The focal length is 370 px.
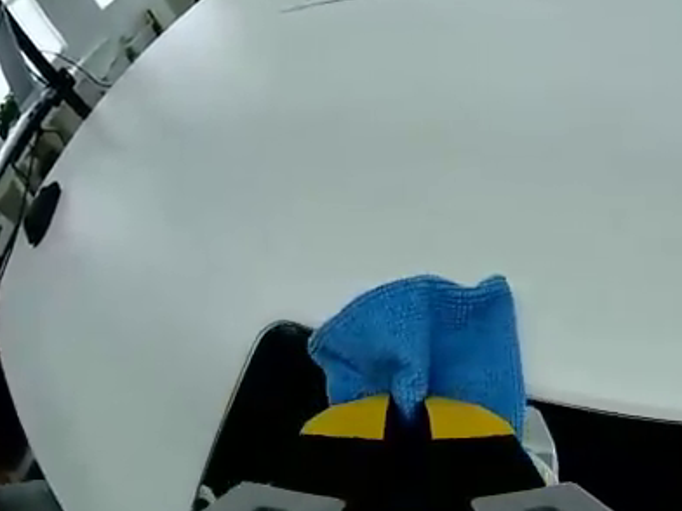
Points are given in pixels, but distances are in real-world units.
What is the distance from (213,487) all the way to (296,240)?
0.135 metres

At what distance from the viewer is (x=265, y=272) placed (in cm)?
19.2

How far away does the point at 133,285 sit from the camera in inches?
9.18

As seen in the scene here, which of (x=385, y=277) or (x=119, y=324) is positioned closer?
(x=385, y=277)

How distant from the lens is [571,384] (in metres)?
0.112

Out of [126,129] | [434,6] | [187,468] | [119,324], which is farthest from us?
[126,129]

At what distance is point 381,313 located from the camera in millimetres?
115

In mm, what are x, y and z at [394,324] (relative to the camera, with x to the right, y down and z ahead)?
(16, 22, 113)

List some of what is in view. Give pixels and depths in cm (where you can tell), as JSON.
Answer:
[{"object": "cloth", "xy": [423, 345], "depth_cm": 11.1}, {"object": "dark mirror", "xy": [646, 482]}]

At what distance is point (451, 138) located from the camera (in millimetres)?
187

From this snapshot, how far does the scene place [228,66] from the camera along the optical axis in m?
0.341

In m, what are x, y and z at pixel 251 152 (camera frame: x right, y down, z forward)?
(-0.064, -0.071, 0.245)

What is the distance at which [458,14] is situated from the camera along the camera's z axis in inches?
9.71

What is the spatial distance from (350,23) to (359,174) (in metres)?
0.197

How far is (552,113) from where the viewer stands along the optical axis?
0.556ft

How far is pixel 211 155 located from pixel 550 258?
24.2 cm

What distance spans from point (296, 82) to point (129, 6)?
4.524 m

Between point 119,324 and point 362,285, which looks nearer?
point 362,285
